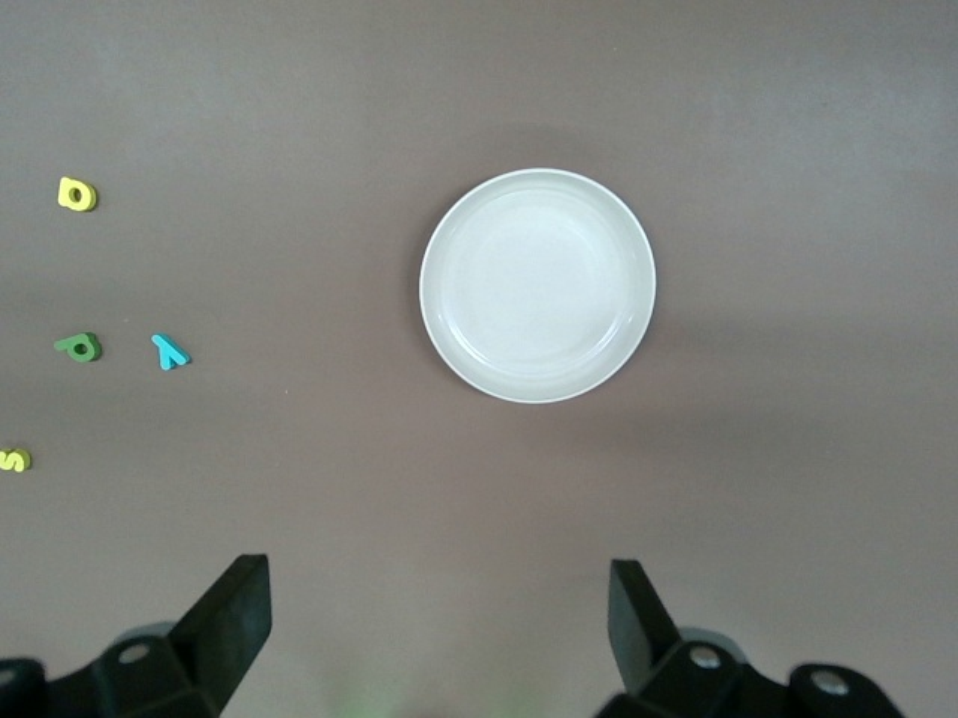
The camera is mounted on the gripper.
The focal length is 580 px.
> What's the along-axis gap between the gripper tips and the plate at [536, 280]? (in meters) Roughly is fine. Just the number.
0.35
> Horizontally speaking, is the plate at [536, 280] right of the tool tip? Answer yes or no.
yes
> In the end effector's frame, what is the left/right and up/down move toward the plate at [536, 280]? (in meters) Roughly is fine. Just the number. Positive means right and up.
(0.06, 0.09)
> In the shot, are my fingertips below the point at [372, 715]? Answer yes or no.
no
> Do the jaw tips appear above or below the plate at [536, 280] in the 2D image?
below
